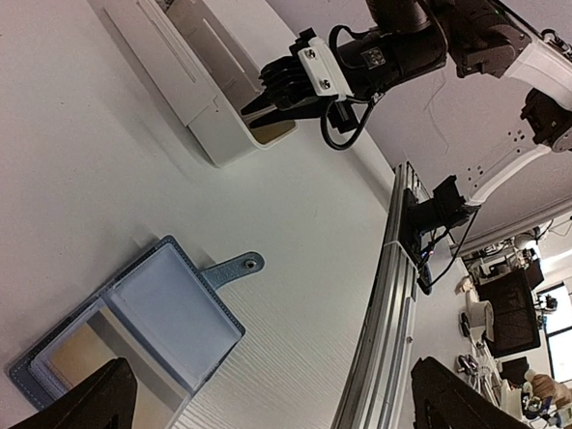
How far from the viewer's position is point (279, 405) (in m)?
0.271

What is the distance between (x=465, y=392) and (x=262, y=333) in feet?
0.788

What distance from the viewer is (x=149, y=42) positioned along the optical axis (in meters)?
0.281

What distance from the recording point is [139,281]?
21.5 cm

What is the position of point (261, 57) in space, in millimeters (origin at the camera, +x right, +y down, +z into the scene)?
(-39, -257, 498)

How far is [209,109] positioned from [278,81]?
10.4cm

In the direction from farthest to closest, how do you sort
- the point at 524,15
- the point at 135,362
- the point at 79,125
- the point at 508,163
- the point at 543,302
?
the point at 543,302, the point at 524,15, the point at 508,163, the point at 79,125, the point at 135,362

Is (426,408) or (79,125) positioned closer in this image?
(426,408)

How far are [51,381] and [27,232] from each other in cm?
9.8

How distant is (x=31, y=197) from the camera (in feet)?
0.596

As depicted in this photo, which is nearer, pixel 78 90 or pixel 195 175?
pixel 78 90

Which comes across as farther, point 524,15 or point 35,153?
point 524,15

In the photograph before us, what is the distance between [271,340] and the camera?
296mm

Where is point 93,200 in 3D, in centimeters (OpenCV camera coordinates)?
(-14.5, -1.1, 21.9)

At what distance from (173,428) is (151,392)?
0.036 m

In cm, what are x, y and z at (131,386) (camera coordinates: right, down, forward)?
(-5.2, 5.9, 9.3)

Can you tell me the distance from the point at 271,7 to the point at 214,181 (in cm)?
56.0

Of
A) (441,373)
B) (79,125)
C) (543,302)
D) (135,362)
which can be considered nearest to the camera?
(441,373)

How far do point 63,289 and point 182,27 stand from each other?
329 mm

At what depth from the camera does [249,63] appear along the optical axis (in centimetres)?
34.3

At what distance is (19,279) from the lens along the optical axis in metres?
0.159

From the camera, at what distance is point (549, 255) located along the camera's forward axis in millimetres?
3328

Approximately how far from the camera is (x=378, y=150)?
2.406 feet
